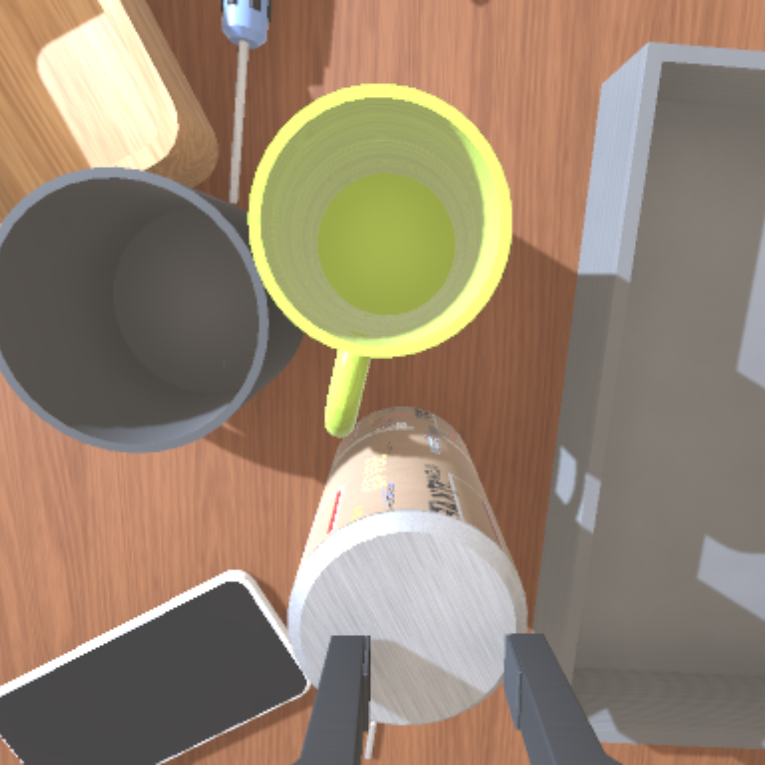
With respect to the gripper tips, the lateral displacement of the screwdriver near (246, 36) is 68 millimetres left.
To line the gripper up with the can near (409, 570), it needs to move 7 millimetres left.
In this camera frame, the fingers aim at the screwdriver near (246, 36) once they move up.
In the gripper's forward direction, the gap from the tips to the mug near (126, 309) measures 119 millimetres.
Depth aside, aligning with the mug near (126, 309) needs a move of 130 millimetres left and 88 millimetres up.
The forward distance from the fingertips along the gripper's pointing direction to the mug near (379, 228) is 118 millimetres.
